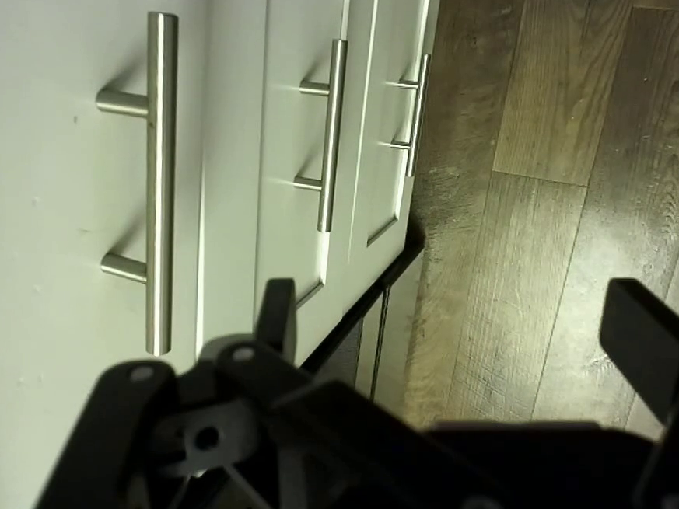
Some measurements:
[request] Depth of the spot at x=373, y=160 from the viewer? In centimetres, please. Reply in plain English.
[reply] Looking through the camera, the spot at x=373, y=160 is about 66.2 cm away.
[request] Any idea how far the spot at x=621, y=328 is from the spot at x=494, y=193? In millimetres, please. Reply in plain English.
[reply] The Euclidean distance from the spot at x=621, y=328 to the spot at x=494, y=193 measures 857 mm.
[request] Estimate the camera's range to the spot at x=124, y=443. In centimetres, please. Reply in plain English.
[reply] Seen from the camera, the spot at x=124, y=443 lies at a depth of 9.1 cm.
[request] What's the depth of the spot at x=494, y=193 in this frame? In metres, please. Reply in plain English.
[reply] The estimated depth of the spot at x=494, y=193 from the camera is 0.973 m.
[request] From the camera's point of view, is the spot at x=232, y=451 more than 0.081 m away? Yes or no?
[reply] yes
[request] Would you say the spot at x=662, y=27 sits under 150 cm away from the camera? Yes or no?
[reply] yes
